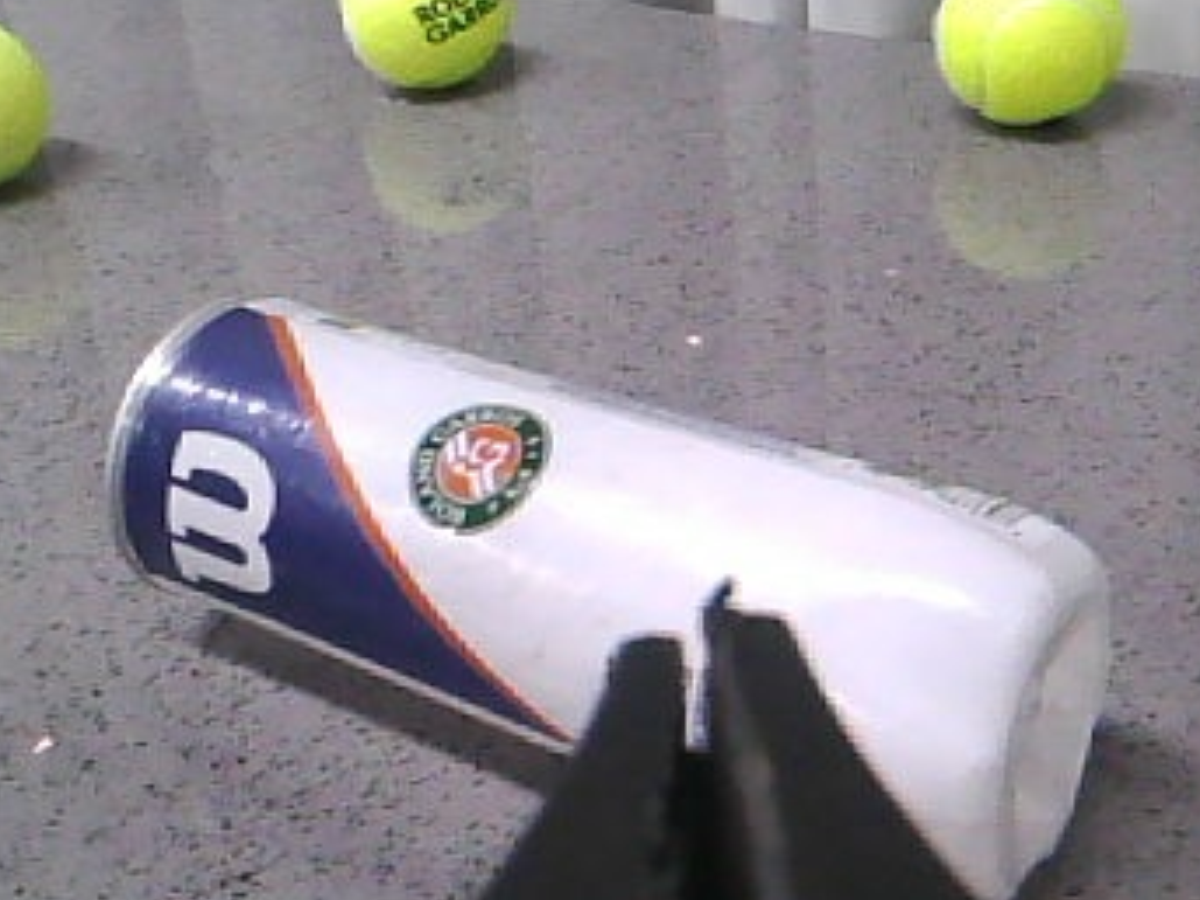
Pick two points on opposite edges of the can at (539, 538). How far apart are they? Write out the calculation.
Actual span ≈ 21.0 cm
Edge pixels: (126, 390), (1088, 734)
Span in pixels = √((1088 - 126)² + (734 - 390)²) = 1022 px
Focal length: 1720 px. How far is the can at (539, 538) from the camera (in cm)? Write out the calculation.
Distance from the camera = focal length · actual span / span in pixels = 1720 · 21.0 / 1022 = 35.3 cm
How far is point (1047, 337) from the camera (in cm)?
50.9
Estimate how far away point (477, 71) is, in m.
0.72
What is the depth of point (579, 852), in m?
0.08
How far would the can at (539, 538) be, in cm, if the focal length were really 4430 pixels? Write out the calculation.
Distance from the camera = focal length · actual span / span in pixels = 4430 · 21.0 / 1022 = 91.0 cm
